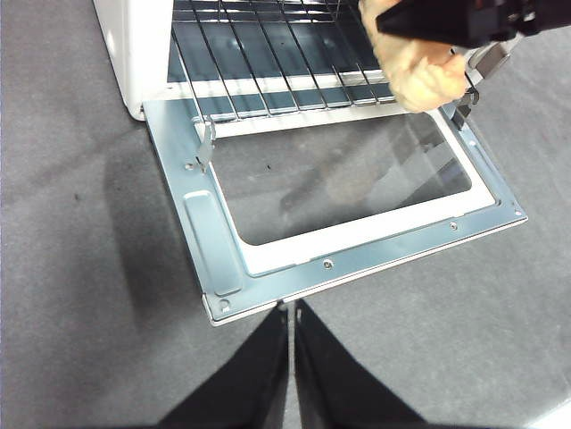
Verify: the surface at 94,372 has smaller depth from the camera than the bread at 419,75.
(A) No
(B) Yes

(B)

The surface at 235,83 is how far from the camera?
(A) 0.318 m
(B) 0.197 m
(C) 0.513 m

(A)

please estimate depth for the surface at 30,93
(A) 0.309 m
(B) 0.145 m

(A)

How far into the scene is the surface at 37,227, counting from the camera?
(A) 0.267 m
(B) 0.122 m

(A)

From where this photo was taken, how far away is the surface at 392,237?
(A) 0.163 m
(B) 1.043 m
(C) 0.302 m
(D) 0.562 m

(C)

